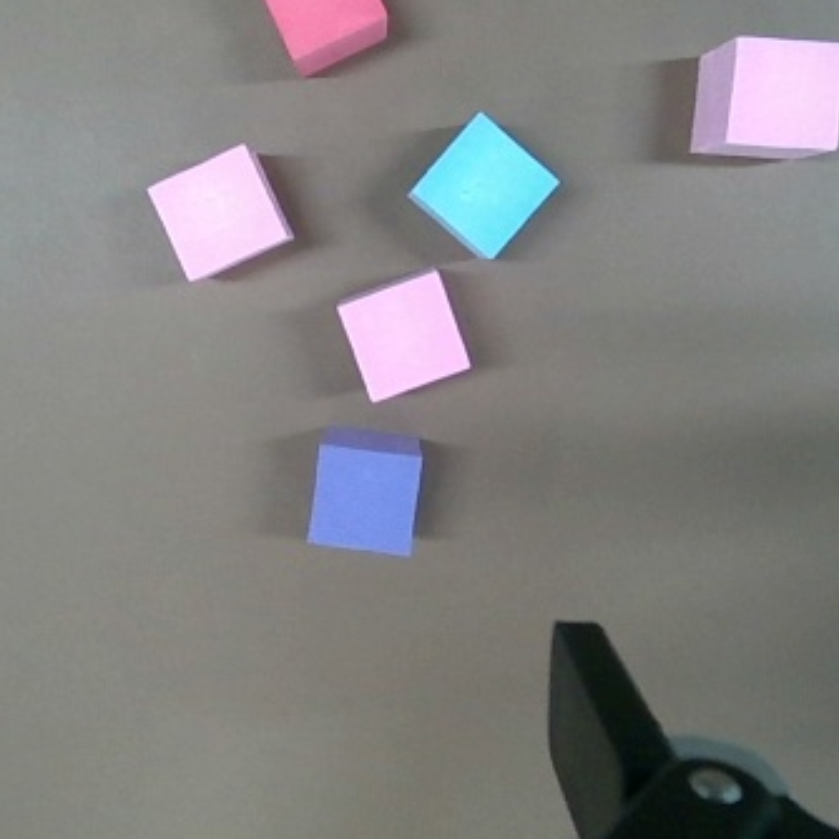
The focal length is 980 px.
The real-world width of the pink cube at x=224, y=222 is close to 6.4 centimeters.
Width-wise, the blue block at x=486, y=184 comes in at 6.0 centimeters.
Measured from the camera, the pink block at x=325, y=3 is 55.4 centimeters away.
